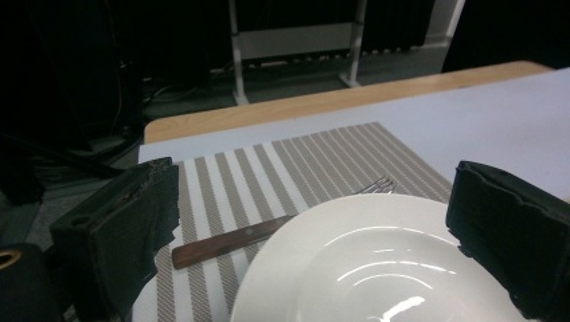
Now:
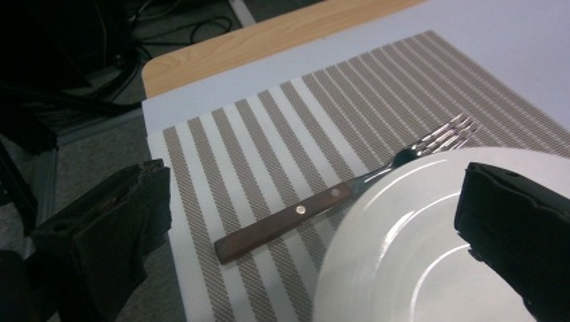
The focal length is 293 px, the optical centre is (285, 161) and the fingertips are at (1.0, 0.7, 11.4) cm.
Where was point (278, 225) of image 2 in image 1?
[229, 241]
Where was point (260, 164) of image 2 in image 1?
[224, 199]
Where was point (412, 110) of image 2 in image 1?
[353, 173]
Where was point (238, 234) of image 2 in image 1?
[194, 245]
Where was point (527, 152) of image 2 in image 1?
[428, 200]
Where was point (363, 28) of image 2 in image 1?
[326, 115]
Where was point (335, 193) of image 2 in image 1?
[279, 222]
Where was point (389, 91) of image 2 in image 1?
[337, 159]
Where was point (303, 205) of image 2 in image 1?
[251, 229]
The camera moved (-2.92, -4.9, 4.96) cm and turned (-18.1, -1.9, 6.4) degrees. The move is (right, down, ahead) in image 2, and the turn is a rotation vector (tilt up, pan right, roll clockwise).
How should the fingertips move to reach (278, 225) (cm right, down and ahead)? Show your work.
In image 1: (229, 241)
Lens distortion: small
With the camera's turn undone = (229, 241) rotated by (18.1, 1.9, -6.4) degrees = (245, 151)
Disparity in y = 151 - 225 = -74 px
Pixels from centre = 151 - 161 = -10 px
Depth = (focal length · move down - pixels from centre · move ahead) / disparity = (293 · (-4.9) - (-10) · 4.96) / (-74) = (-1435.7 - (-49.6)) / (-74) = -1386.1 / (-74) = 18.7 cm
Right of the camera = (x - centre x) · depth / focal length = (278 - 285) · 18.7 / 293 = -0.4 cm
Down from the camera = (y - centre y) · depth / focal length = (225 - 161) · 18.7 / 293 = 4.1 cm
Offset = (right, down, depth) - fingertips = (-0.4, 4.1, 18.7) - (1.0, 0.7, 11.4) = (-1.4, 3.4, 7.3) cm
Would closing now pinch that exact spot? no
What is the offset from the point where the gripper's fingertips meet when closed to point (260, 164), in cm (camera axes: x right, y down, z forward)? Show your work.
In image 1: (224, 199)
Lens distortion: small
With the camera's turn undone = (224, 199) rotated by (18.1, 1.9, -6.4) degrees = (233, 112)
Disparity in y = 112 - 164 = -52 px
Pixels from centre = 112 - 161 = -49 px
Depth = (focal length · move down - pixels from centre · move ahead) / disparity = (293 · (-4.9) - (-49) · 4.96) / (-52) = (-1435.7 - (-243.04)) / (-52) = -1192.66 / (-52) = 22.9 cm
Right of the camera = (x - centre x) · depth / focal length = (260 - 285) · 22.9 / 293 = -2.0 cm
Down from the camera = (y - centre y) · depth / focal length = (164 - 161) · 22.9 / 293 = 0.2 cm
Offset = (right, down, depth) - fingertips = (-2.0, 0.2, 22.9) - (1.0, 0.7, 11.4) = (-3.0, -0.5, 11.5) cm
Would closing now pinch that exact spot? no
